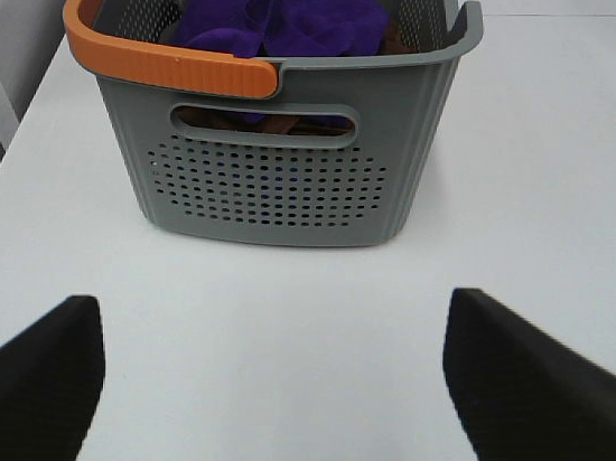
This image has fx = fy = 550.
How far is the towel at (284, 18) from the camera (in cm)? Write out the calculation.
Real size ≈ 19.7 cm
Edge pixels: (188, 1), (384, 36)
Apparent size = √((384 − 188)² + (36 − 1)²) = 199 px
Distance = focal length × real size / apparent size = 550 × 19.7 / 199 = 54.4 cm
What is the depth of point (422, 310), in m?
0.423
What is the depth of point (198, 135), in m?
0.374
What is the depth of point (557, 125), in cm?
57.4
